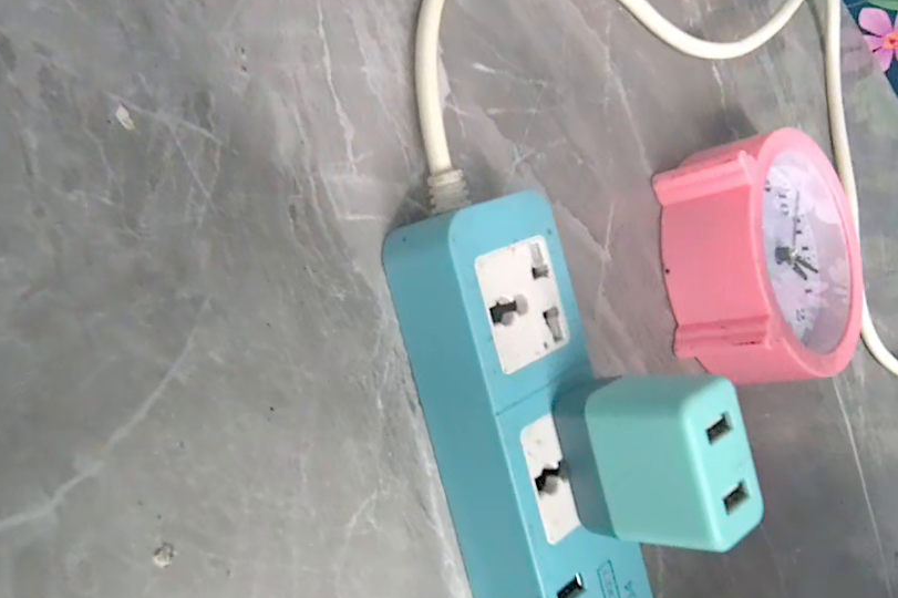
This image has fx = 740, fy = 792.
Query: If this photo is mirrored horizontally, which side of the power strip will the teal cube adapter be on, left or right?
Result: left
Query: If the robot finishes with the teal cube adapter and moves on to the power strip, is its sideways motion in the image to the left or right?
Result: left
